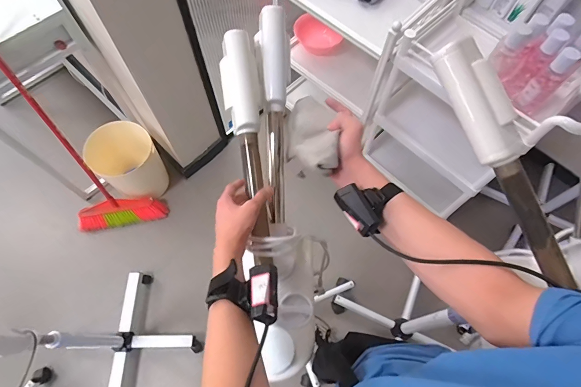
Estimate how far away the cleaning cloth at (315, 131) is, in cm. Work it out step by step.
Opposite edges: (312, 96), (312, 171)
Physical size ≈ 11.7 cm
Apparent size = 171 - 96 = 75 px
Focal length ≈ 350 px
Distance = focal length · physical size / apparent size = 350 · 11.7 / 75 = 54.6 cm
